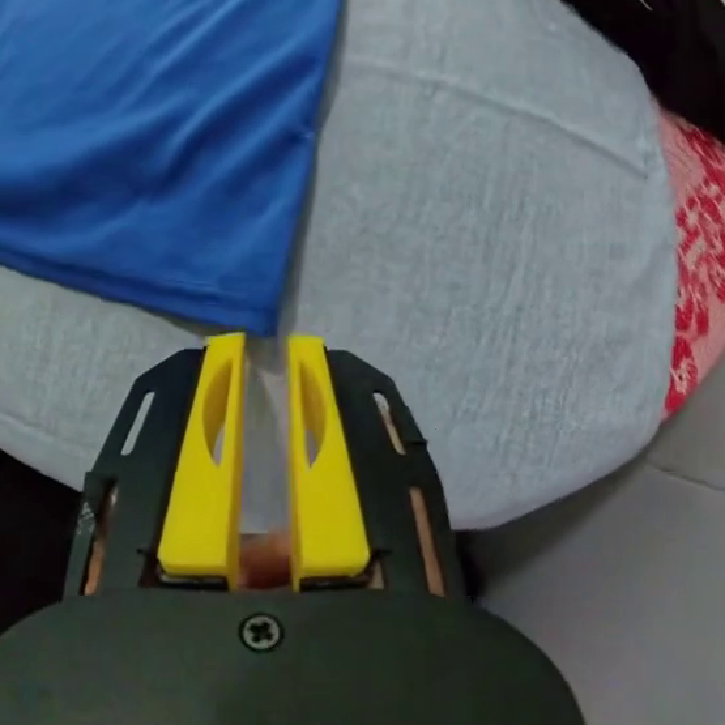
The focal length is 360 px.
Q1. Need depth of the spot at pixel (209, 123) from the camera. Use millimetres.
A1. I'd estimate 174 millimetres.

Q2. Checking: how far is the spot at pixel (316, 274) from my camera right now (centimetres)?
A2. 18.7 centimetres or so.

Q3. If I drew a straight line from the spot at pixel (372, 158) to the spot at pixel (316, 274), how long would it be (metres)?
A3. It's about 0.076 metres.

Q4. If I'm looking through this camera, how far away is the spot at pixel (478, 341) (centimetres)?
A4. That's 19.9 centimetres.

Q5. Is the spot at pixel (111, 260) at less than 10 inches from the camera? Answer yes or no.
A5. yes

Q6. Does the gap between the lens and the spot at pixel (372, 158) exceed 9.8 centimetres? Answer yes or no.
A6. yes

